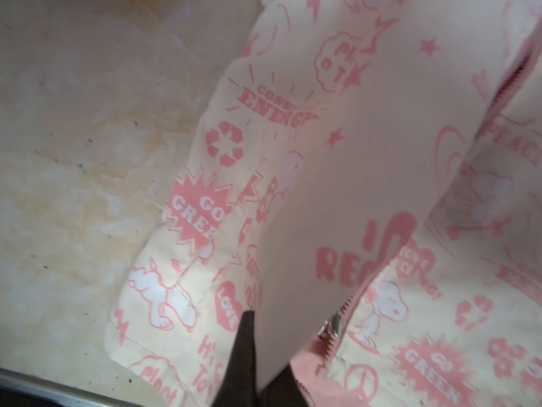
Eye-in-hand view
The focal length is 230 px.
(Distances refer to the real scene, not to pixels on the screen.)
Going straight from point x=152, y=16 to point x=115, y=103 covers 3 inches.
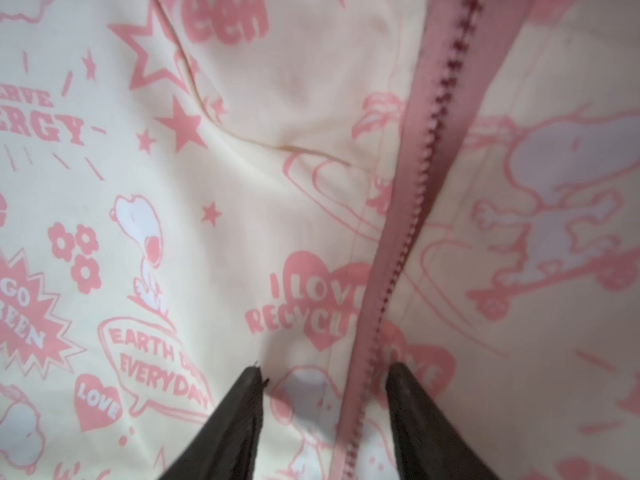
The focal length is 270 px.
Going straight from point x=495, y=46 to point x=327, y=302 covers 3 inches.
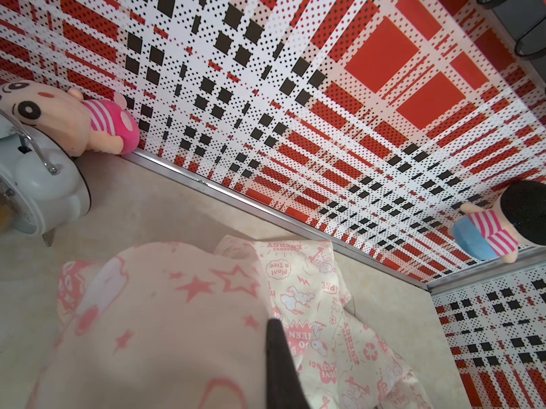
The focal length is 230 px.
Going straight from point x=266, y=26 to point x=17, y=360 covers 18 inches.
